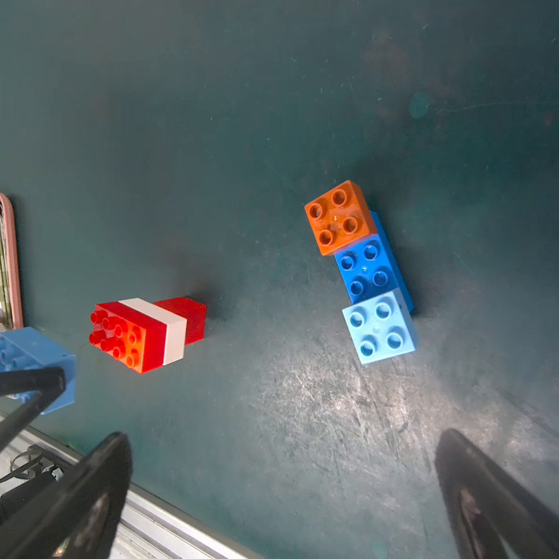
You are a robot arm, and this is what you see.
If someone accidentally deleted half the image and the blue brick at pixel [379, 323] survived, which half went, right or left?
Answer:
Left.
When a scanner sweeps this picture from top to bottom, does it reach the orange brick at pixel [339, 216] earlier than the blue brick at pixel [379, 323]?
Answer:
Yes.
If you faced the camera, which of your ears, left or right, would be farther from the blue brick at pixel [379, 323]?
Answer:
Right.
